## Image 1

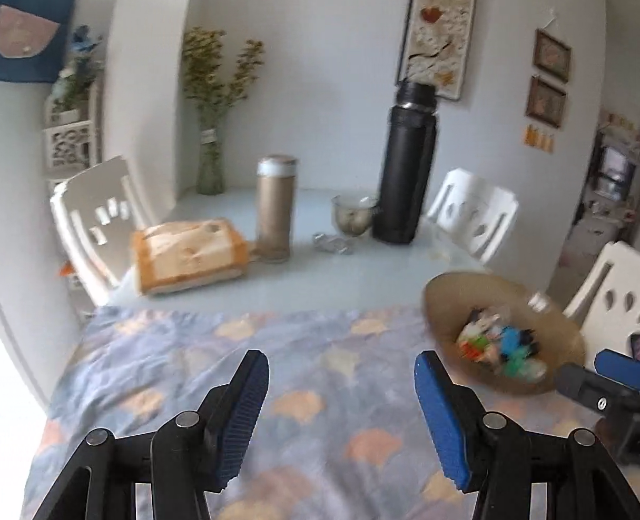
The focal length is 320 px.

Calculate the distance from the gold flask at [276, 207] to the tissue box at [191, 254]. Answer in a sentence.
The straight-line distance between the gold flask at [276, 207] and the tissue box at [191, 254] is 17.4 centimetres.
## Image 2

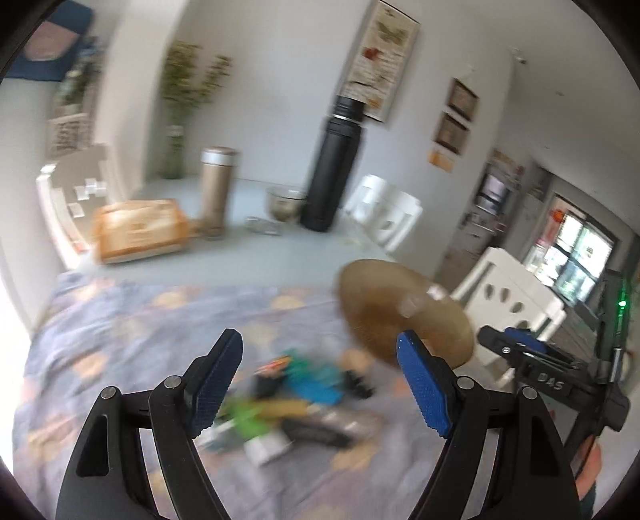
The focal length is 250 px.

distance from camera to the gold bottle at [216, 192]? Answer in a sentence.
In this image, the depth of the gold bottle at [216, 192] is roughly 46.0 centimetres.
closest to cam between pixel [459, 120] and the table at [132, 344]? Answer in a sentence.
Checking pixel [459, 120] against the table at [132, 344], the one with less depth is the table at [132, 344].
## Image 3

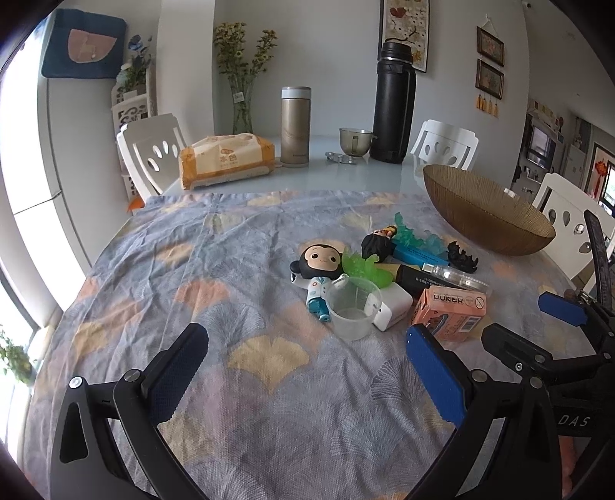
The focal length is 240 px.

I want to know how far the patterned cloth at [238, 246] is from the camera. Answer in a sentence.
Relative to the camera, the patterned cloth at [238, 246] sits at a depth of 26.2 centimetres.
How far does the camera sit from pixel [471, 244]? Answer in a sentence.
The picture puts pixel [471, 244] at a depth of 29.1 centimetres.
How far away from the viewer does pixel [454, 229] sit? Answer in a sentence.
Pixel [454, 229] is at a depth of 30.0 centimetres.
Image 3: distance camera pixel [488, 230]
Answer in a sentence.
The picture puts pixel [488, 230] at a depth of 23.0 centimetres.
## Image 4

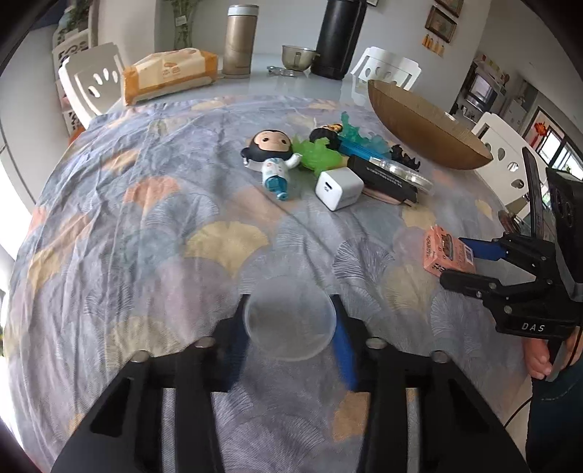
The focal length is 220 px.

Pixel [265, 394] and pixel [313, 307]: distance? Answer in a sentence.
The vector from pixel [265, 394] to pixel [313, 307] has a length of 6.1 centimetres.
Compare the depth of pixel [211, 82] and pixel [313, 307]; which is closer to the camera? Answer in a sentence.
Of pixel [211, 82] and pixel [313, 307], the shallower in depth is pixel [313, 307].
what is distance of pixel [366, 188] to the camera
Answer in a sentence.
The distance between the camera and pixel [366, 188] comes out to 20.1 centimetres.
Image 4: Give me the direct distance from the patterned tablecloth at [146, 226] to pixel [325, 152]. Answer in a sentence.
The straight-line distance between the patterned tablecloth at [146, 226] and pixel [325, 152] is 15.3 centimetres.
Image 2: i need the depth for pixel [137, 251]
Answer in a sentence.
Pixel [137, 251] appears at a camera distance of 35.9 centimetres.
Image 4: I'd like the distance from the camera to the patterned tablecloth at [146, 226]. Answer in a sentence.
The camera is separated from the patterned tablecloth at [146, 226] by 14.3 centimetres.
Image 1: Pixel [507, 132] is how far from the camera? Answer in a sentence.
The z-distance from the camera to pixel [507, 132] is 114.5 centimetres.
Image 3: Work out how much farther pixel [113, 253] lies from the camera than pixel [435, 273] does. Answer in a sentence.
The distance from the camera to pixel [113, 253] minus the distance to pixel [435, 273] comes out to 3.3 centimetres.
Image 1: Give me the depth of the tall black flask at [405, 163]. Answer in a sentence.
Looking through the camera, the tall black flask at [405, 163] is about 67.2 centimetres away.
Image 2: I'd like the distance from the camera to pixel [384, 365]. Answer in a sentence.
The distance between the lens and pixel [384, 365] is 34.7 centimetres.
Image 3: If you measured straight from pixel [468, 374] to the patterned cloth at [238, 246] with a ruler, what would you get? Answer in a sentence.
The distance separating pixel [468, 374] and the patterned cloth at [238, 246] is roughly 24.7 centimetres.
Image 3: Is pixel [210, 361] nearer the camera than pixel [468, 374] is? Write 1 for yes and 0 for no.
0
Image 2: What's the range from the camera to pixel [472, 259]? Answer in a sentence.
In camera coordinates, pixel [472, 259] has a depth of 394.7 centimetres.
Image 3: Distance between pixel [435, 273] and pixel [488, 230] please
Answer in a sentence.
A straight line from pixel [435, 273] to pixel [488, 230] would be 11.6 centimetres long.
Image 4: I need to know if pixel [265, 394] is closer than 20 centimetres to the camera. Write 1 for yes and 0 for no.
1
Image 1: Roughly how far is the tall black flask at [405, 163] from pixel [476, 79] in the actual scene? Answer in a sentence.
The tall black flask at [405, 163] and pixel [476, 79] sit about 74.5 centimetres from each other.
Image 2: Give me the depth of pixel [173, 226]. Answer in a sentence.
Pixel [173, 226] appears at a camera distance of 39.5 centimetres.
